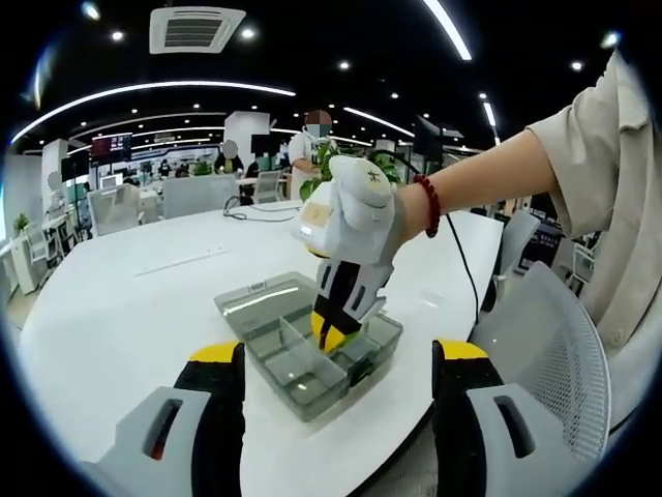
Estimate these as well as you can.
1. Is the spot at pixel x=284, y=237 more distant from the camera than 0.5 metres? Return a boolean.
True
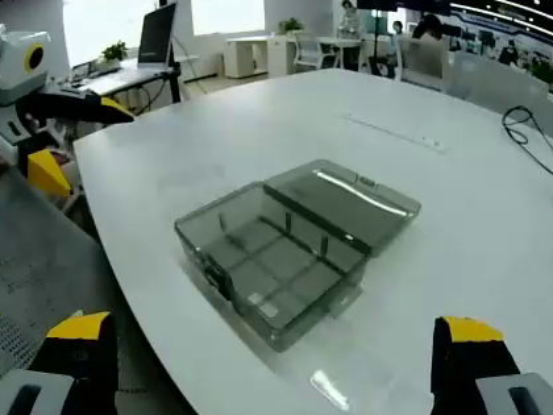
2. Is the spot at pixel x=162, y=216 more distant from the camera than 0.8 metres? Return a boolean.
False
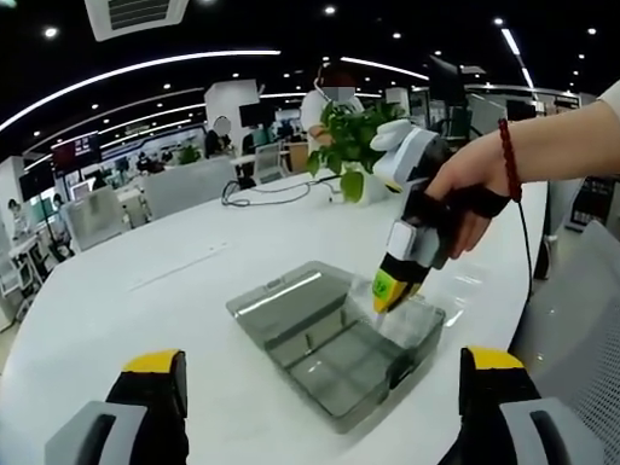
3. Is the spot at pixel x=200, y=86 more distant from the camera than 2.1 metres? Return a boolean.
True
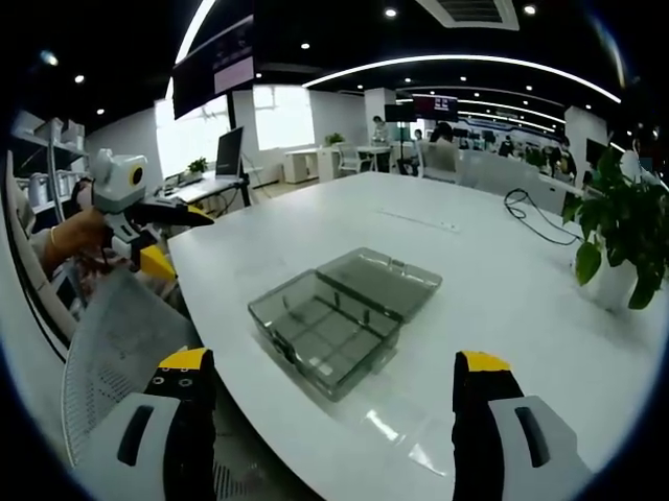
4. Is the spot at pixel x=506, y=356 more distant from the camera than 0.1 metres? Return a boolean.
True
